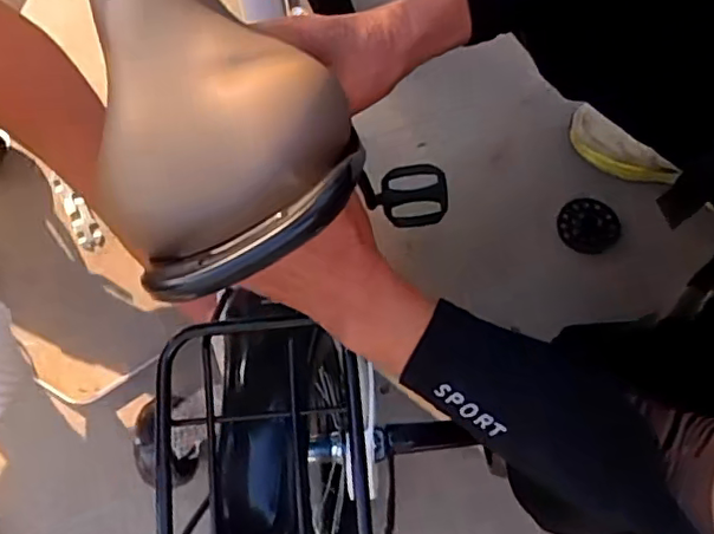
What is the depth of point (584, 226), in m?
0.83
